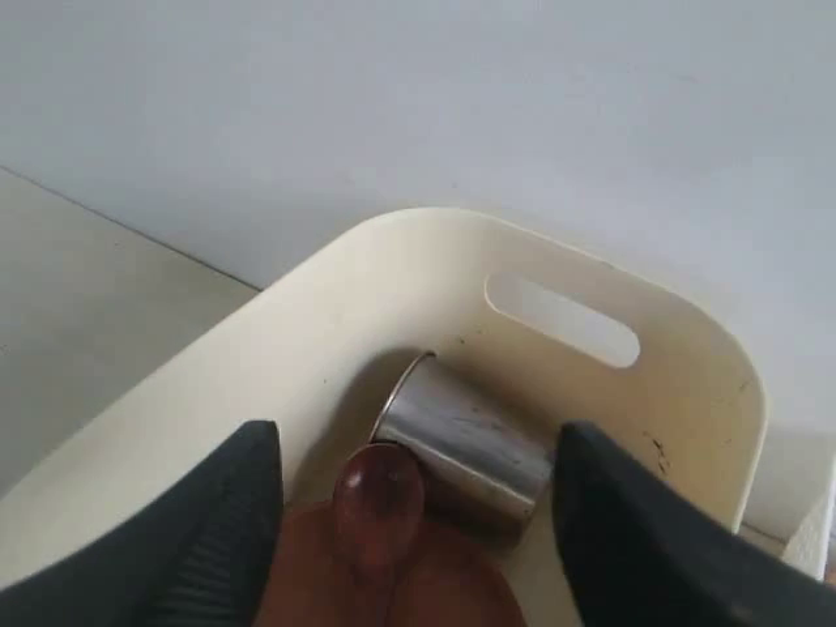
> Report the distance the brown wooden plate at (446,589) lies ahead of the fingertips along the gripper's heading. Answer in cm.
Roughly 11.5 cm
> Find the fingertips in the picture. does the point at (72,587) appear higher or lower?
Lower
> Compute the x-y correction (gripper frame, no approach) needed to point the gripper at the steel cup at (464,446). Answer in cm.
Right: 2.3 cm, down: 10.0 cm
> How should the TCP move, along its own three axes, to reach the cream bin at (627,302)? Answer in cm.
Right: 8.9 cm, down: 2.7 cm, forward: 14.9 cm
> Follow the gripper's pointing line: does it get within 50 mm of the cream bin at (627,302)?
No
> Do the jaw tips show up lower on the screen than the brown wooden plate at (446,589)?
No
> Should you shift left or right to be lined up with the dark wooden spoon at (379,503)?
Left
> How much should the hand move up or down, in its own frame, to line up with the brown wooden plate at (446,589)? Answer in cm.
Down: 14.6 cm
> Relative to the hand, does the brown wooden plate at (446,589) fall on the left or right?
Right
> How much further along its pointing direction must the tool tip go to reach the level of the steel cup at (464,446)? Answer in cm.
Roughly 15.3 cm
